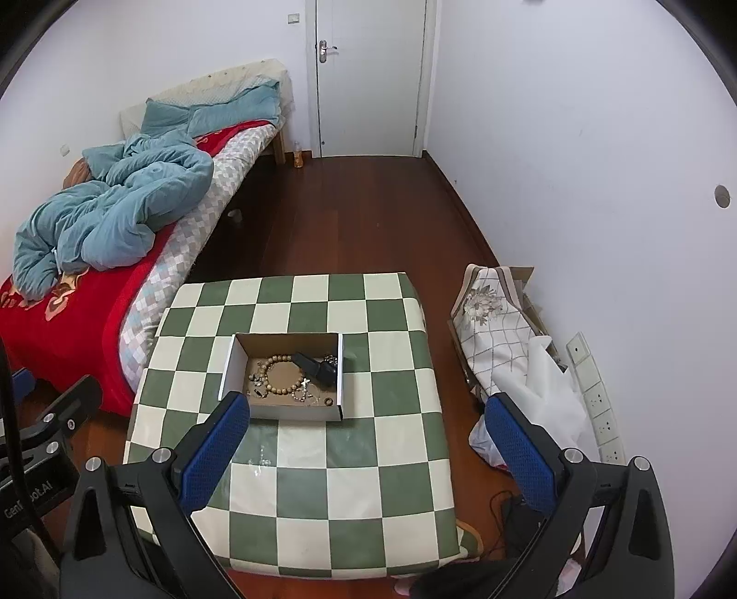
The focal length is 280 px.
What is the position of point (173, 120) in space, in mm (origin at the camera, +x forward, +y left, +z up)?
(1466, 1539, 1535)

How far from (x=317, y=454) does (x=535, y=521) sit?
0.769m

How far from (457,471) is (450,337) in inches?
19.82

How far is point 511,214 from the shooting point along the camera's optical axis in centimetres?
105.0

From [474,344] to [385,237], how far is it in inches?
33.05

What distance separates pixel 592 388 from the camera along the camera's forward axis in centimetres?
61.4

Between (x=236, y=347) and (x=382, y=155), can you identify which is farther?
(x=382, y=155)

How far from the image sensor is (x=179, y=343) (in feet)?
1.612

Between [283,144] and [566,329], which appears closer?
[566,329]

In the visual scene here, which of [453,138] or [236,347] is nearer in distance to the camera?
[236,347]

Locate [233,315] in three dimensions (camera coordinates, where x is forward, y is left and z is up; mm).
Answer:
(539, 274, -5)

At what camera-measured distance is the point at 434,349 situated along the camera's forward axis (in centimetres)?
102.7

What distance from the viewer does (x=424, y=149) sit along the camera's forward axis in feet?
6.958

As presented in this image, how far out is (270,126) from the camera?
4.794 ft

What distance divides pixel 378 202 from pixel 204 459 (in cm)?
175.5

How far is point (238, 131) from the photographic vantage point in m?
1.332

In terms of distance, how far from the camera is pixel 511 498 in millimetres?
650
